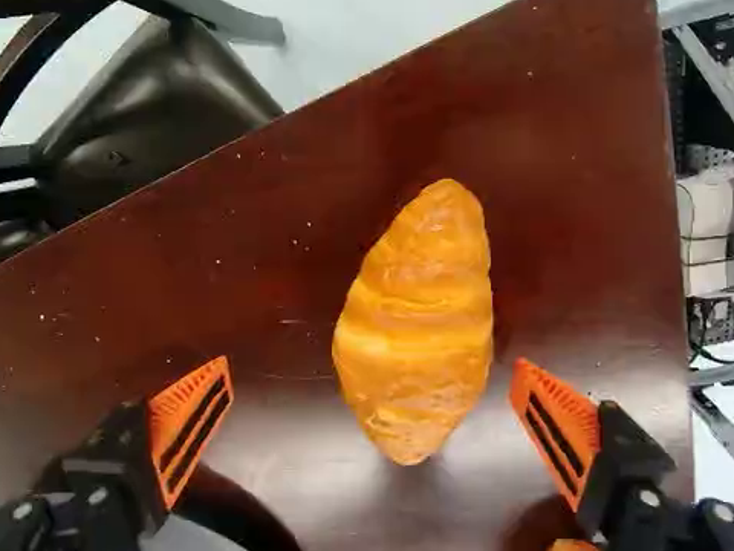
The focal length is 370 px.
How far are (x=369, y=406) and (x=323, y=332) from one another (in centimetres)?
5.0

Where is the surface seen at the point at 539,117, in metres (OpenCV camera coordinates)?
(0.062, -0.057, 0.134)

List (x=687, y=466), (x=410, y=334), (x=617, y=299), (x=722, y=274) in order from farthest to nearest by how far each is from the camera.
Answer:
(x=722, y=274)
(x=687, y=466)
(x=617, y=299)
(x=410, y=334)

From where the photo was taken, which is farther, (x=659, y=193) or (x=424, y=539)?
(x=424, y=539)

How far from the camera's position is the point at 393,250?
0.14m

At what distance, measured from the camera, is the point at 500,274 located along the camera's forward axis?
159mm

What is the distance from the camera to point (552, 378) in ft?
0.51

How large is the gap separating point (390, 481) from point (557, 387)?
0.13 meters

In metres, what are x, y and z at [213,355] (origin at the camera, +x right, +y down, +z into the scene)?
(-0.083, 0.043, 0.195)

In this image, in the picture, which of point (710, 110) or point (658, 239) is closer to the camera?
point (658, 239)

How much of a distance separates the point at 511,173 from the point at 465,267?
44mm

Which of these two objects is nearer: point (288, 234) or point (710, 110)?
point (288, 234)

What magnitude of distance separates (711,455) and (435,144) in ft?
5.01

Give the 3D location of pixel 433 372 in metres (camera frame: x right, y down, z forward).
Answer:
(0.025, 0.036, 0.134)

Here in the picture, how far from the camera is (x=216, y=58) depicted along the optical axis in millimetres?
449

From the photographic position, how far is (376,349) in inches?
5.31

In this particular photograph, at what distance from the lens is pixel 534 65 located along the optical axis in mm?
128

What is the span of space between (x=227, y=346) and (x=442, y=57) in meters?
0.16

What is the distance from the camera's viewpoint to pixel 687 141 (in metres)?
0.51

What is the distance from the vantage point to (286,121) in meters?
0.14

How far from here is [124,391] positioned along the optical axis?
0.699 ft

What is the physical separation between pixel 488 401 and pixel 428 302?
92mm

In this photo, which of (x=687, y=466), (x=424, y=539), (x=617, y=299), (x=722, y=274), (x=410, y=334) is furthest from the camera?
(x=722, y=274)
